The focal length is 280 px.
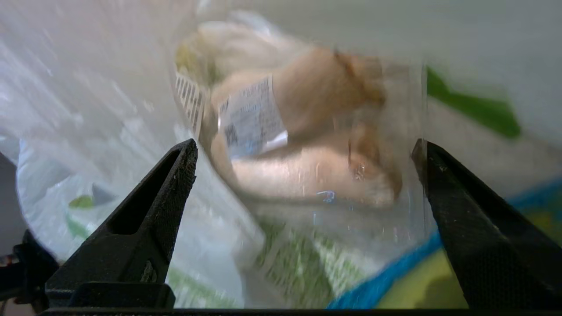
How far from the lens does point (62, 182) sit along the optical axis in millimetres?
211

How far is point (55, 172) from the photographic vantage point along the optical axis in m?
0.211

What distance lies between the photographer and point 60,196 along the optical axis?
210 millimetres

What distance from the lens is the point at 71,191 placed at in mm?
208

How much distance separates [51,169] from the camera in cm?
21.1

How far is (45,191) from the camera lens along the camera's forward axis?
213 millimetres

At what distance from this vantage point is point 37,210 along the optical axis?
0.720 ft

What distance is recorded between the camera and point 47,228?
217 mm
